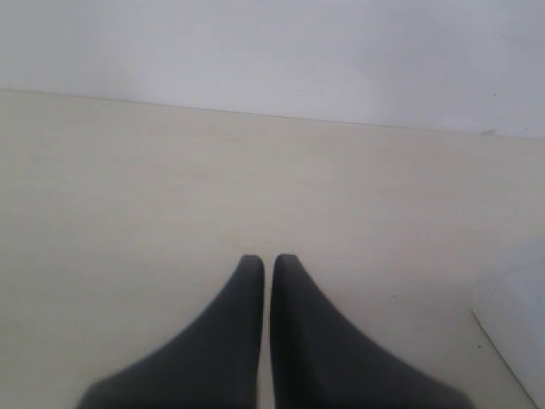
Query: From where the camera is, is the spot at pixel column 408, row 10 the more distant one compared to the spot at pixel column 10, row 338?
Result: yes
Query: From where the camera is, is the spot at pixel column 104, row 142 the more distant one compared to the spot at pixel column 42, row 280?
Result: yes
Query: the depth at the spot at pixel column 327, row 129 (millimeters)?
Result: 605
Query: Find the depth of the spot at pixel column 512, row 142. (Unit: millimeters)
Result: 608
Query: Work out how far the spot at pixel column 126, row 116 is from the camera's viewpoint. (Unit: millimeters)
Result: 584
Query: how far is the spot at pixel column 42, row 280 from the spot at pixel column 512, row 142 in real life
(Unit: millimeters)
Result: 596
